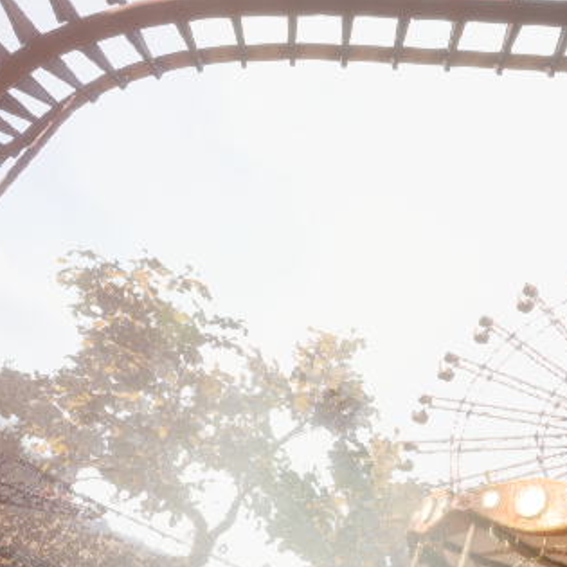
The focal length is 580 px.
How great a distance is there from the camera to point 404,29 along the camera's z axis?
33.6ft

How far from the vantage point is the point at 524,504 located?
6.05 meters

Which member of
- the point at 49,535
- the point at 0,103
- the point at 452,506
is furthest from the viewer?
the point at 49,535

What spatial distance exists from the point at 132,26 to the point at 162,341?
133 feet

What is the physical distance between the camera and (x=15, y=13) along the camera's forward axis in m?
10.6

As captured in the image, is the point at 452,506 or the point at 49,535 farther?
the point at 49,535

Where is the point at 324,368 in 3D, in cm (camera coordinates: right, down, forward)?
(488, 1007, 6546)

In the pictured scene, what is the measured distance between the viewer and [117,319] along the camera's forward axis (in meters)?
48.5

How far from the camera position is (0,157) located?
1497cm

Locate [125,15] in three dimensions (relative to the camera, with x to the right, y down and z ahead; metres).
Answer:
(-2.29, -3.83, 9.83)

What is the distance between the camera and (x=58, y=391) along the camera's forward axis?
52660 millimetres

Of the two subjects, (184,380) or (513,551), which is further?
(184,380)

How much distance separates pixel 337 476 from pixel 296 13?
69229 mm

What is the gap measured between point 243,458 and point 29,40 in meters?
44.4

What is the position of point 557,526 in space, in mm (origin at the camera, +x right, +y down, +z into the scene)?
(2964, 2619, 5616)

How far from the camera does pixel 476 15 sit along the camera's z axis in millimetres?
9676

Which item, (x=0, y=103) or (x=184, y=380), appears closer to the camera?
(x=0, y=103)

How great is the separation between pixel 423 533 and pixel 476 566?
1825mm

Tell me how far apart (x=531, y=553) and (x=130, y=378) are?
155 feet

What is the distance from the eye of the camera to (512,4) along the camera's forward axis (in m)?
9.58

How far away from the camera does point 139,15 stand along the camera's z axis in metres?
9.78

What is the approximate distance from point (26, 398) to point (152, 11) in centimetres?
7065

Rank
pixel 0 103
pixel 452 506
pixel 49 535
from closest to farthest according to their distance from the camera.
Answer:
pixel 452 506 < pixel 0 103 < pixel 49 535
